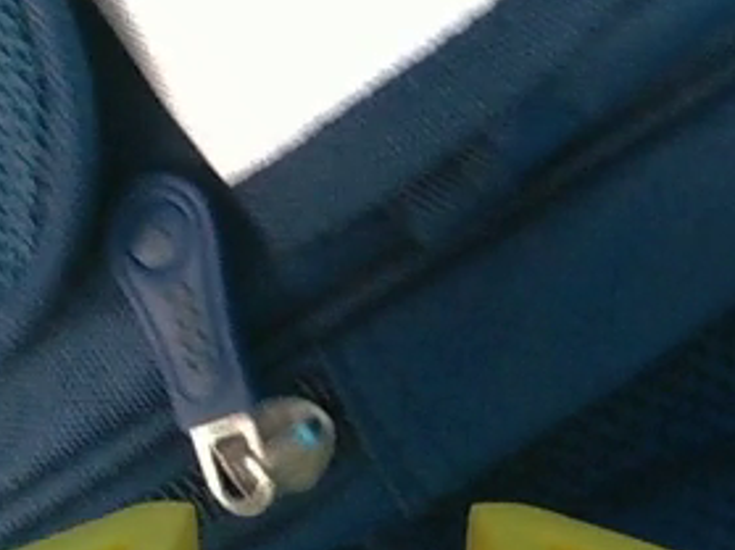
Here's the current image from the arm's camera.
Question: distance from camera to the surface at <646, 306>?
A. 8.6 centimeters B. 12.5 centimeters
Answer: B.

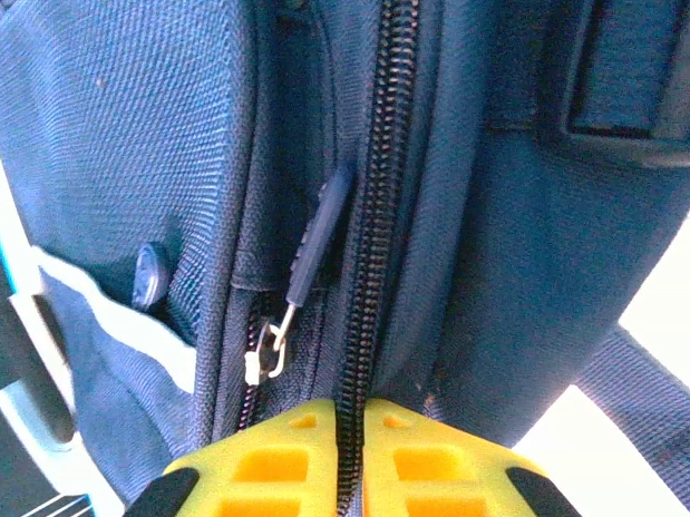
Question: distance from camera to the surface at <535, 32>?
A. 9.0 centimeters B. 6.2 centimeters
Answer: A.

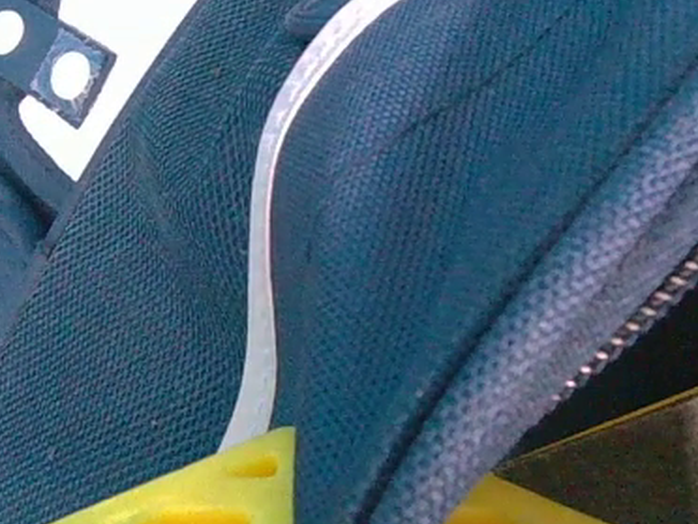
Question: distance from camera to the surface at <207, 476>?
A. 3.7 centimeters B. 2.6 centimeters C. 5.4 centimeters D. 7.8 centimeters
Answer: D.

